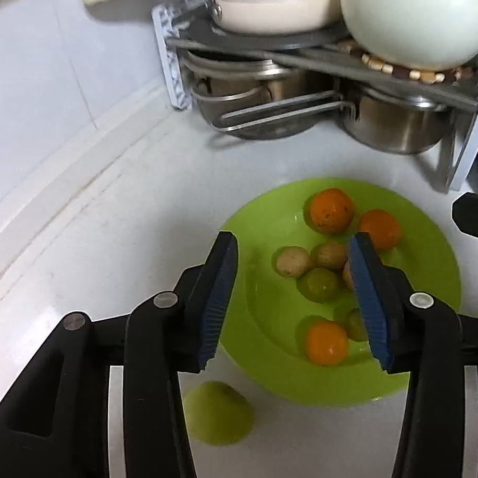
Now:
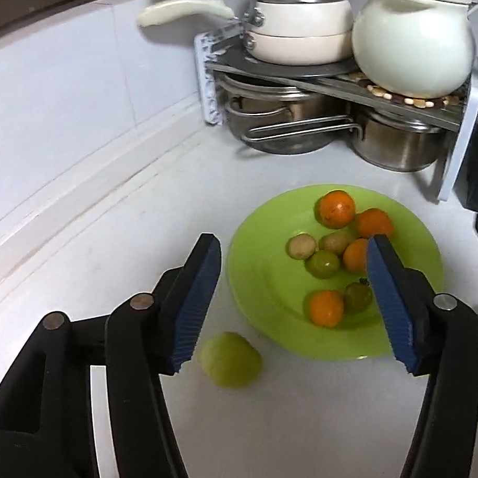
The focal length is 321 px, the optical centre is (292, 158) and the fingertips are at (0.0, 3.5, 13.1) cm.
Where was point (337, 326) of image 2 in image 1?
[340, 364]
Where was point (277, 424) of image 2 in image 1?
[277, 476]
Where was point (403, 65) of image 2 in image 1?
[407, 30]
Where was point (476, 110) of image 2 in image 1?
out of view
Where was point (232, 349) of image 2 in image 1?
[218, 402]
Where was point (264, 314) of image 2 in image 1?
[252, 353]
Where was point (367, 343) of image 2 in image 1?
[376, 381]
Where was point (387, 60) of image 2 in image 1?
[386, 24]
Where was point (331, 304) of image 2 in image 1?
[332, 338]
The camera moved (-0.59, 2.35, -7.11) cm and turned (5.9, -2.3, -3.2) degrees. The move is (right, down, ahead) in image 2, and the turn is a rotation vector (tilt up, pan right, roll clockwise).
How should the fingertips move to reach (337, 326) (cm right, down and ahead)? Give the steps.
Same point in image 1: (340, 364)
Lens distortion: too large to triangulate
Estimated depth ~ 25.8 cm
Right of the camera ~ 4.0 cm
Down from the camera ~ 15.1 cm
From the fingertips = (right, down, depth) - fingertips = (4.0, 15.1, 25.8) - (0.0, 3.5, 13.1) = (4.0, 11.6, 12.7) cm
Between the fingers? no
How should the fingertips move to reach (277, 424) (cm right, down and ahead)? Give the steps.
Same point in image 1: (277, 476)
Lens distortion: too large to triangulate
Estimated depth ~ 19.0 cm
Right of the camera ~ -1.2 cm
Down from the camera ~ 21.1 cm
From the fingertips = (right, down, depth) - fingertips = (-1.2, 21.1, 19.0) - (0.0, 3.5, 13.1) = (-1.2, 17.6, 5.9) cm
Between the fingers? no
